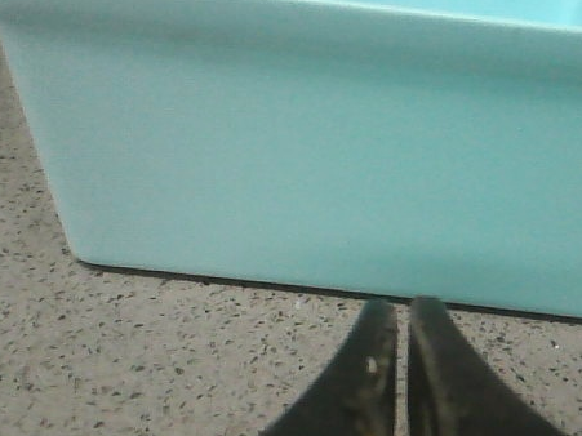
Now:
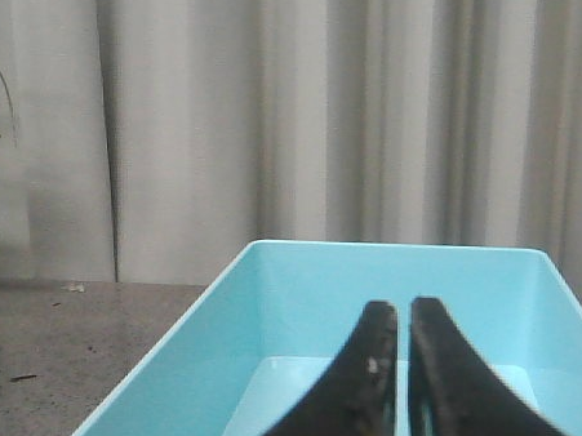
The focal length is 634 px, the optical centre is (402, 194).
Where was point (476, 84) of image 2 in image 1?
out of view
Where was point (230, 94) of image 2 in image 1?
out of view
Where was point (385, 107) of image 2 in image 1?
out of view
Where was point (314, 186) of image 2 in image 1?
out of view
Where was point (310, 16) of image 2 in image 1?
out of view
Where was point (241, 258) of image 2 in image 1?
out of view
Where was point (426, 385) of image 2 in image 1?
on the gripper
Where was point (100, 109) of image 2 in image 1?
out of view
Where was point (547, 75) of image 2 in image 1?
out of view
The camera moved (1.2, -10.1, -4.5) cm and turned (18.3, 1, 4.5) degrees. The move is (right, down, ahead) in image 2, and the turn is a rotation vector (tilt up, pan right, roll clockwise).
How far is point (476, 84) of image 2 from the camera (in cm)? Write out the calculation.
Same point in image 1: out of view, so can't triangulate
Depth ≈ 68.4 cm
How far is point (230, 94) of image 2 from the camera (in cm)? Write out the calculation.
Same point in image 1: out of view, so can't triangulate
Depth ≈ 65.8 cm
